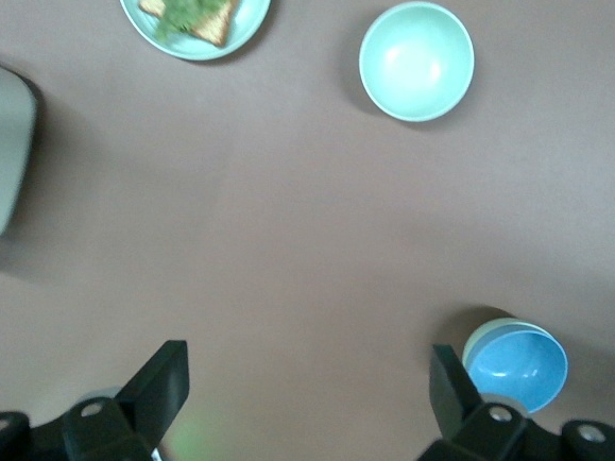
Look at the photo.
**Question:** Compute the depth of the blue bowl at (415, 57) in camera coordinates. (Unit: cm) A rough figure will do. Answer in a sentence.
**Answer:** From where the picture was taken, the blue bowl at (415, 57) is about 53 centimeters away.

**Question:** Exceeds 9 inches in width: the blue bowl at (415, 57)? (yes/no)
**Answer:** No.

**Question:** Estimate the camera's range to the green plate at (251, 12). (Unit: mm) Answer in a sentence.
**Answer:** The distance between the lens and the green plate at (251, 12) is 529 millimeters.

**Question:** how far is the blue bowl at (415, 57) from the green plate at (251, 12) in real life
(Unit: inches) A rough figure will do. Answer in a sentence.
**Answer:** distance from the green plate at (251, 12) to the blue bowl at (415, 57) is roughly 9 inches

